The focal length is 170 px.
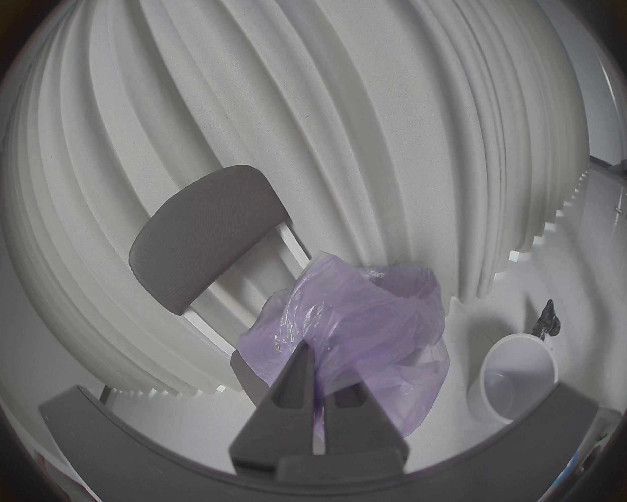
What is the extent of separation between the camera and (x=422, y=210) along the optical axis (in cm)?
40.8

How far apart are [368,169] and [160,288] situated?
477 mm

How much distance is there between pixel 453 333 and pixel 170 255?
0.955m

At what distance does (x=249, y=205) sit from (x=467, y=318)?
918 millimetres

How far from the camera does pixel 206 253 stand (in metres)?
0.355

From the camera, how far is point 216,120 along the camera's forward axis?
33.7 cm

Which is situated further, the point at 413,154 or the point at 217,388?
the point at 217,388

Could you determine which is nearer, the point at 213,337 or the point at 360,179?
the point at 360,179

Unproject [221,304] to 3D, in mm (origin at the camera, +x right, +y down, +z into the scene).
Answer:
(-299, 174, 517)

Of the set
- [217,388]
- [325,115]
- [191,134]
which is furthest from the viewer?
[217,388]

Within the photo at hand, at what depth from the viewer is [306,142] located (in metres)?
0.340

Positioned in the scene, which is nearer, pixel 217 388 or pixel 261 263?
pixel 261 263

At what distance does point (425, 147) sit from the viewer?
1.026 ft

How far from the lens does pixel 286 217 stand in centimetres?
48.1

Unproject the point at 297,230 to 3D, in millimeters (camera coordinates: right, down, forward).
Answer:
(-43, -57, 484)

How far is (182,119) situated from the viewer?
0.308 meters

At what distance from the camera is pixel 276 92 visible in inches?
11.18

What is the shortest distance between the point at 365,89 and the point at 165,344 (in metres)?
0.996

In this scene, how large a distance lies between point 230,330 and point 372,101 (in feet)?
2.483

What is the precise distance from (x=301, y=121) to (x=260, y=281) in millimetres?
434

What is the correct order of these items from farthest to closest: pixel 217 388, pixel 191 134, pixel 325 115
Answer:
pixel 217 388 > pixel 191 134 > pixel 325 115

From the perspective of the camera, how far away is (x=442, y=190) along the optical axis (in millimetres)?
351

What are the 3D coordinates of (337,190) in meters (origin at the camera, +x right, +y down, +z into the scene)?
(0.053, -0.133, 0.370)
